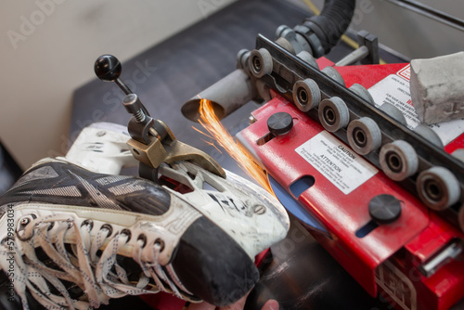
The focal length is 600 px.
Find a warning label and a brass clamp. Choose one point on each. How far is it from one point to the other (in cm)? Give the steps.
Warning label: pixel (336, 161), depth: about 71.0 cm
Brass clamp: pixel (161, 141), depth: about 75.3 cm
Offset across the image: about 21.3 cm
Depth offset = 75.3 - 71.0 = 4.3 cm
Straight-line distance = sqrt(offset across the image^2 + depth offset^2) = sqrt(21.3^2 + 4.3^2) = 21.7 cm
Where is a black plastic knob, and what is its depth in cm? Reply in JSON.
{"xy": [384, 209], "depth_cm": 64.0}
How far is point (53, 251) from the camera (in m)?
0.69
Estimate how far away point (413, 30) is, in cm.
98.8
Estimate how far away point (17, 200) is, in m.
0.74
